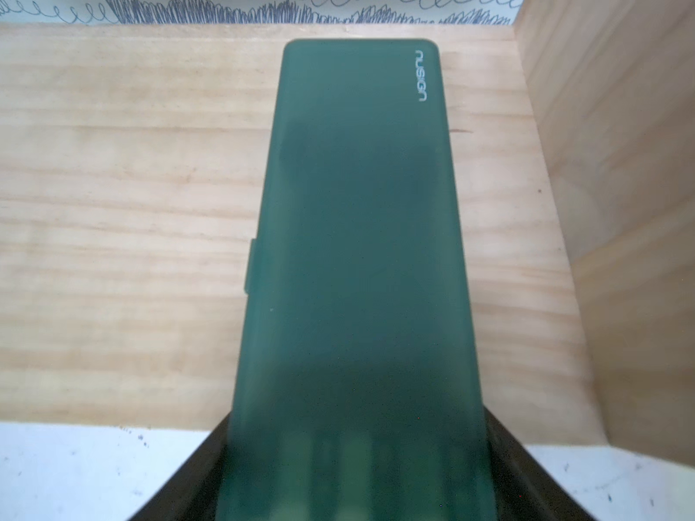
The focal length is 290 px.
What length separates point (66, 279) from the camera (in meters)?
0.12

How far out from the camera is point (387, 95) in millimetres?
119

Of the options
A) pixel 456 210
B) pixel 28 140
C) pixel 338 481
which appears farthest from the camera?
pixel 28 140

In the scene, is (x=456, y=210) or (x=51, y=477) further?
(x=51, y=477)

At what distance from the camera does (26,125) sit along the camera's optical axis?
152mm

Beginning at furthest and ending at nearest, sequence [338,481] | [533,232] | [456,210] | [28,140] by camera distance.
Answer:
[28,140], [533,232], [456,210], [338,481]

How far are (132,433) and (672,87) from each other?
0.26 m

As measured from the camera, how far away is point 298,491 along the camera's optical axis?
2.83 inches

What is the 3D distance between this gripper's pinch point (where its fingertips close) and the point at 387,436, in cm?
2.3

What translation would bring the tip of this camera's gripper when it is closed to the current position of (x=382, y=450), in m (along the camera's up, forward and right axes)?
(0.004, -0.022, 0.006)

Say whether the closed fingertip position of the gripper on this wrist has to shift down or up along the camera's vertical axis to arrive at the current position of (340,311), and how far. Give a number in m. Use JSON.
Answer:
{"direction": "up", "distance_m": 0.034}

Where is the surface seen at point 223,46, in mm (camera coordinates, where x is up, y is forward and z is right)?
(114, 165, -70)

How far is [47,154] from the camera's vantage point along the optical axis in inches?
5.71

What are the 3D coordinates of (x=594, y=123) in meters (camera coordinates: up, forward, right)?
(0.047, 0.103, 0.091)

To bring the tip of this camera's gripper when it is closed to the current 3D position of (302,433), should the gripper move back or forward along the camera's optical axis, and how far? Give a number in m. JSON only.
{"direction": "back", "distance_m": 0.020}

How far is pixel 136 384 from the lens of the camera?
10.7 cm

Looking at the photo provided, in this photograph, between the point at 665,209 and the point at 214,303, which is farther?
the point at 214,303

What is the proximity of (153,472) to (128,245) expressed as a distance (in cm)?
11.4

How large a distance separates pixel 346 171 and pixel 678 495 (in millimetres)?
220

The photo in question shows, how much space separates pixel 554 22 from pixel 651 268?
110 millimetres

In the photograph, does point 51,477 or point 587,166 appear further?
point 51,477

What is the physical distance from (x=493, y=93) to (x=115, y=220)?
18.8 centimetres

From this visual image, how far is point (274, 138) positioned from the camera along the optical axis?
0.11 m

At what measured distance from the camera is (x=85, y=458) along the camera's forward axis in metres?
0.16

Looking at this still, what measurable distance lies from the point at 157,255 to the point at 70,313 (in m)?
0.04

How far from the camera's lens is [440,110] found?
0.375ft

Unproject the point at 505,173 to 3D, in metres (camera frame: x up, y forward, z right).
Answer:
(0.037, 0.129, 0.071)
